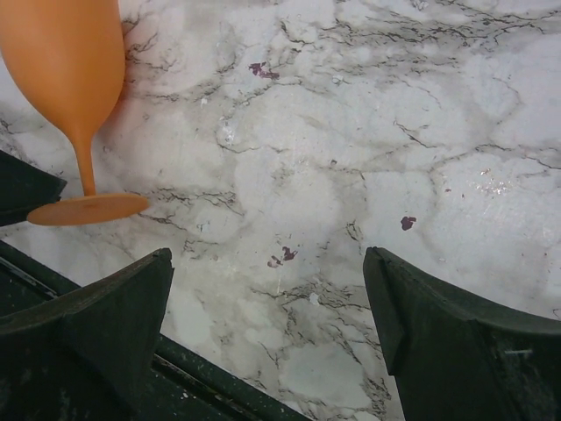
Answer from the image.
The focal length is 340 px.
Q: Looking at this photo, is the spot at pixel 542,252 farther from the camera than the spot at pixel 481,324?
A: Yes
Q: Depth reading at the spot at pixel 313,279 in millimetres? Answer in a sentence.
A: It's 226 mm away.
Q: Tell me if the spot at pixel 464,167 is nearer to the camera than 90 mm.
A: No
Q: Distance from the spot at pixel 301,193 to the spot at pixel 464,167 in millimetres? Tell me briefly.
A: Looks like 101 mm.
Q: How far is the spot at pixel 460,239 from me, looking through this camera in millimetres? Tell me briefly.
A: Maybe 202 mm.
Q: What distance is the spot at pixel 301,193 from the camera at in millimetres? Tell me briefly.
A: 233 mm from the camera.
